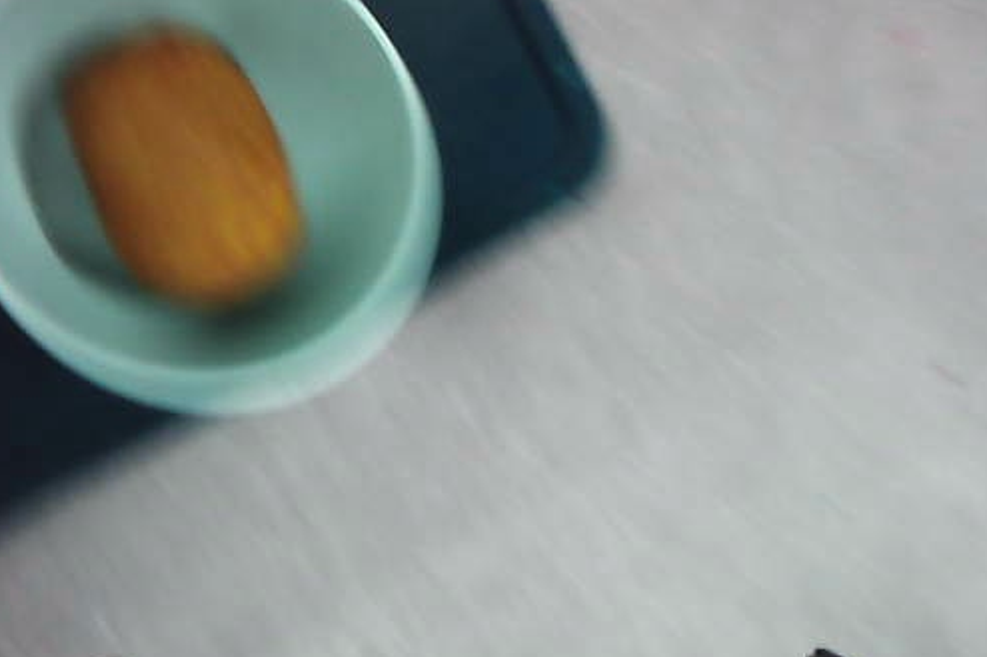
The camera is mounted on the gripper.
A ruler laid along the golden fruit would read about 7.9 centimetres.
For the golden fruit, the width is 5.5 centimetres.
